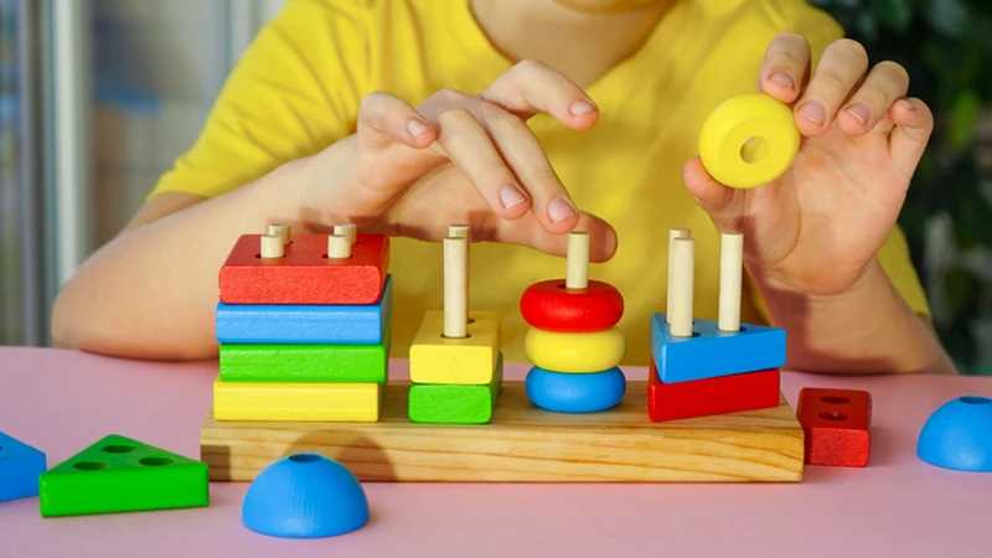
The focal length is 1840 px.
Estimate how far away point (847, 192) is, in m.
0.798
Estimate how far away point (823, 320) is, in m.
0.855
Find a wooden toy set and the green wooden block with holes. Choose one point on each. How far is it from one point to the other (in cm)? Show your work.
Wooden toy set: at (474, 389), depth ≈ 67.6 cm
Green wooden block with holes: at (123, 480), depth ≈ 62.9 cm
Difference across the image ≈ 12.3 cm
Depth difference = 67.6 - 62.9 = 4.7 cm
Straight-line distance = √(difference across the image² + depth difference²) = √(12.3² + 4.7²) = 13.2 cm
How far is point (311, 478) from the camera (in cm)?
61.6
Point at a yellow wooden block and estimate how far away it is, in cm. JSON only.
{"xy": [298, 401], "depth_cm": 67.8}
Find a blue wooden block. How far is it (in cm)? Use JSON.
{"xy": [305, 323], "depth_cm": 67.7}
